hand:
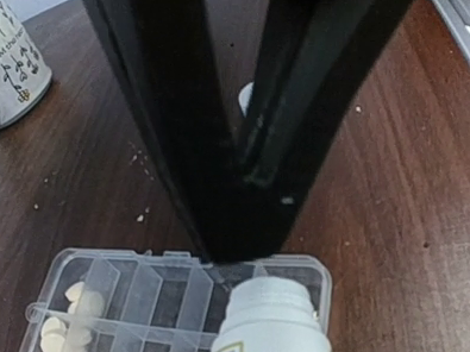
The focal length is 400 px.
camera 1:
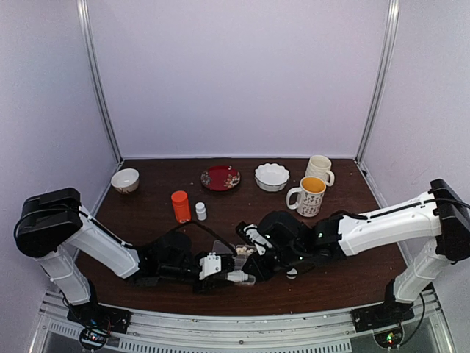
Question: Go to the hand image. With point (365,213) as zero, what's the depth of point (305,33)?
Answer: Roughly -8.9 cm

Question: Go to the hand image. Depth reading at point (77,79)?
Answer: Roughly 34.6 cm

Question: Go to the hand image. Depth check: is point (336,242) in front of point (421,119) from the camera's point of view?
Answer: Yes

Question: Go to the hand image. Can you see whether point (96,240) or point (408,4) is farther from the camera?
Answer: Point (96,240)

